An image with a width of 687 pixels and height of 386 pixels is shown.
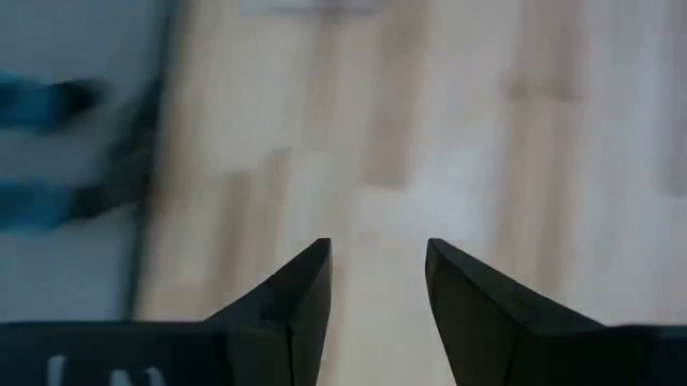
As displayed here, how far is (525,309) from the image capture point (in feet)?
0.207

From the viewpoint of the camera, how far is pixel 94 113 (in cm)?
31.8

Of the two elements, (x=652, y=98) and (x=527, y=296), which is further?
(x=652, y=98)

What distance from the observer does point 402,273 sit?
1.097 feet

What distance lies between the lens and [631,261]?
355 millimetres

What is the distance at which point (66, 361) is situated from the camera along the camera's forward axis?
35 millimetres

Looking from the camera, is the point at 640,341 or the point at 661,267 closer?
the point at 640,341

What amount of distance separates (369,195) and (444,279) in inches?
9.81

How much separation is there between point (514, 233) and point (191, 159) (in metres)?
0.321

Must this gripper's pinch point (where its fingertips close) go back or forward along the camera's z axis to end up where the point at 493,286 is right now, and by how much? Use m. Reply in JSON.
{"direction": "back", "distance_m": 0.036}

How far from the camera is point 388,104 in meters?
0.343

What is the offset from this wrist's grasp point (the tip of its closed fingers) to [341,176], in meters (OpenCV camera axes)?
(-0.016, -0.036, 0.225)

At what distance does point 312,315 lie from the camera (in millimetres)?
75

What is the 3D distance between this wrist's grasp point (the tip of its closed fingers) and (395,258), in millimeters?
232

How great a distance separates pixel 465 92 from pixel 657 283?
281 mm

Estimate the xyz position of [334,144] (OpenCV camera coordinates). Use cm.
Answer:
(-1.3, -4.9, 33.6)

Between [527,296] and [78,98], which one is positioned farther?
[78,98]

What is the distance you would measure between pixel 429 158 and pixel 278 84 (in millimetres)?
164

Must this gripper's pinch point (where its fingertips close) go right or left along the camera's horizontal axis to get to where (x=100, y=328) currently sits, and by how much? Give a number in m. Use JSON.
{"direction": "left", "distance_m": 0.037}

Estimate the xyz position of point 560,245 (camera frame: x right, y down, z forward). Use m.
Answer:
(0.216, 0.051, 0.350)

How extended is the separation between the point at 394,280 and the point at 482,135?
169 millimetres

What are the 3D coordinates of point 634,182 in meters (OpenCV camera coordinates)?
(0.301, -0.013, 0.361)

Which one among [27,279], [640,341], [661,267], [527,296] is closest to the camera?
[640,341]

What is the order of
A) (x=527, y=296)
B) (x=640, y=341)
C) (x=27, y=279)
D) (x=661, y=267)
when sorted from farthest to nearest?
(x=661, y=267), (x=27, y=279), (x=527, y=296), (x=640, y=341)

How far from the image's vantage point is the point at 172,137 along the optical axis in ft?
1.060

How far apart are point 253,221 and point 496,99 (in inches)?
10.63

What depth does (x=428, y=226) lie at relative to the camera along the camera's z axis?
33.9 cm
